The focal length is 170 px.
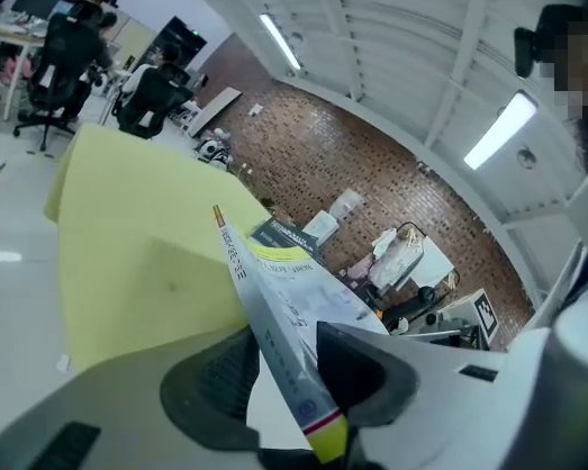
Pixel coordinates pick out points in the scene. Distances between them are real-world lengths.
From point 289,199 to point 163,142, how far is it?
2.589 m

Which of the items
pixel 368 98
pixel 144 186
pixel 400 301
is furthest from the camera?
pixel 368 98

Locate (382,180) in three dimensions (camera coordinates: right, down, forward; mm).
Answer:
(1390, -862, 2463)

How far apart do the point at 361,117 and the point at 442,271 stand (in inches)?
109.74

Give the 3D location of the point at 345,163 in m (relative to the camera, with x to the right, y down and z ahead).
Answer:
(0.868, -1.201, 2.701)

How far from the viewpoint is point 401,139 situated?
236.7 cm

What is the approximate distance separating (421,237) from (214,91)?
6570 mm

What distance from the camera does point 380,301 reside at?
7.559 ft

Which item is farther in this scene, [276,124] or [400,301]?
[276,124]

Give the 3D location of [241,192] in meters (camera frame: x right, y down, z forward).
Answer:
(-0.202, -0.164, 0.629)

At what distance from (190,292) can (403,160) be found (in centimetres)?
313.7

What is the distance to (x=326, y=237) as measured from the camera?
2506mm

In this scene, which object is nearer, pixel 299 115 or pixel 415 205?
pixel 415 205

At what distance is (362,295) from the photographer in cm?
188.2

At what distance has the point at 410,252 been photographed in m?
1.785

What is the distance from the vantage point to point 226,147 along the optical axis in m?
3.662

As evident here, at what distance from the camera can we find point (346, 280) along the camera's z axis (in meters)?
2.396

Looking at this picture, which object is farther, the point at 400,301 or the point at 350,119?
the point at 350,119

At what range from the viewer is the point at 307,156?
117.06 inches

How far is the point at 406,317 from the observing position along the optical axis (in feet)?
6.395

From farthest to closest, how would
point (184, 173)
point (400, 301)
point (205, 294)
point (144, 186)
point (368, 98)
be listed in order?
point (368, 98) → point (400, 301) → point (184, 173) → point (144, 186) → point (205, 294)

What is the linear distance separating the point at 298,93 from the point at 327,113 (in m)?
0.991

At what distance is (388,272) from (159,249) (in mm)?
2132
